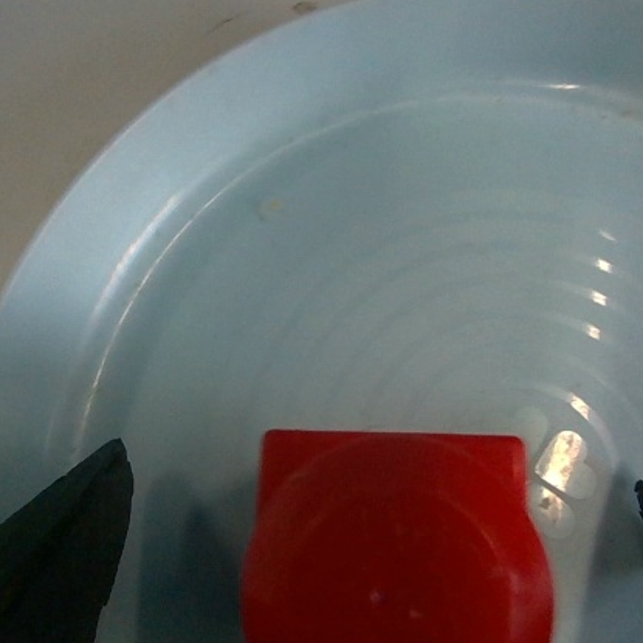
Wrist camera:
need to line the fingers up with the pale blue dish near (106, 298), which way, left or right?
left
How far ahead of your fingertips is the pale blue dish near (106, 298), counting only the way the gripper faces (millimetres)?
about 25 millimetres
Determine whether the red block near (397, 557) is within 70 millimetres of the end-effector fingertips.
yes
